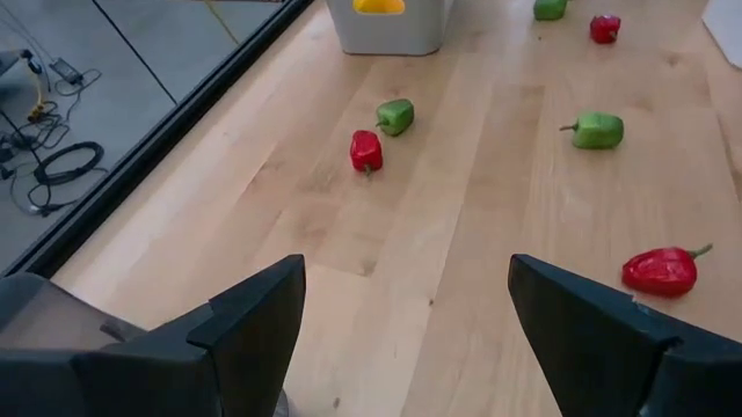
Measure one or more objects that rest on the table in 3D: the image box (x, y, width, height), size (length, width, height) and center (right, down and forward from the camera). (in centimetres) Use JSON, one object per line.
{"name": "red pepper", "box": [350, 131, 33, 44], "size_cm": [3.0, 2.5, 2.4], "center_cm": [-0.3, -4.8, 33.1]}

